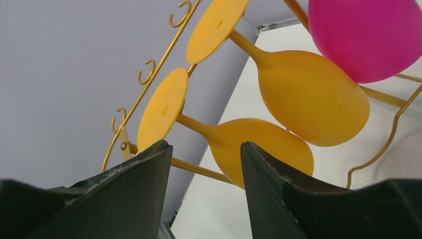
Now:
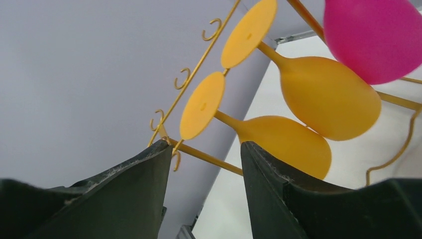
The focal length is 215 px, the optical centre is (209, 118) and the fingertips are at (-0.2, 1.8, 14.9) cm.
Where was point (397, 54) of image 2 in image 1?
[393, 49]
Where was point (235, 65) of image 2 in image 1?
[202, 60]
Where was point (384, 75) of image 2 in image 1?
[376, 73]
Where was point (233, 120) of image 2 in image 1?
[202, 125]
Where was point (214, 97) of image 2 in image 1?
[176, 100]
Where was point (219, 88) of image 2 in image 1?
[181, 88]
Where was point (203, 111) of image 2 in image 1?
[164, 116]
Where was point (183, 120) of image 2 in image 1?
[142, 126]
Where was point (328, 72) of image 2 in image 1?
[312, 69]
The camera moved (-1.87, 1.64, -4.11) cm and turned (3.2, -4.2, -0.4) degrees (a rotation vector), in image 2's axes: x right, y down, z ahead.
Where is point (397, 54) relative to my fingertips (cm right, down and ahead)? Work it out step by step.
Same point in image 1: (393, 49)
Lens distortion: small
With the camera's turn undone = (393, 49) rotated by (-3.2, 4.2, 0.4) degrees = (419, 59)
Shift in x = 419 − 397 = 22 px
Pixels from centre = 419 − 209 = 210 px
Depth = (focal length × move right − pixels from centre × move ahead) ÷ shift = (215 × (-1.87) − 210 × (-4.11)) ÷ 22 = (-402.05 − (-863.1)) ÷ 22 = 461.05 ÷ 22 = 21.0 cm
Right of the camera ≈ 18.7 cm
Down from the camera ≈ -6.3 cm
From the fingertips = (right, down, depth) − fingertips = (18.7, -6.3, 21.0) − (-0.2, 1.8, 14.9) = (18.9, -8.1, 6.1) cm
Between the fingers? no
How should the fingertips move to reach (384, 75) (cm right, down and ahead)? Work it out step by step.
Same point in image 1: (376, 73)
Lens distortion: small
With the camera's turn undone = (376, 73) rotated by (-3.2, 4.2, 0.4) degrees = (401, 84)
Shift in x = 401 − 384 = 17 px
Pixels from centre = 401 − 209 = 192 px
Depth = (focal length × move right − pixels from centre × move ahead) ÷ shift = (215 × (-1.87) − 192 × (-4.11)) ÷ 17 = (-402.05 − (-789.12)) ÷ 17 = 387.07 ÷ 17 = 22.8 cm
Right of the camera ≈ 18.9 cm
Down from the camera ≈ -4.6 cm
From the fingertips = (right, down, depth) − fingertips = (18.9, -4.6, 22.8) − (-0.2, 1.8, 14.9) = (19.1, -6.4, 7.9) cm
Between the fingers? no
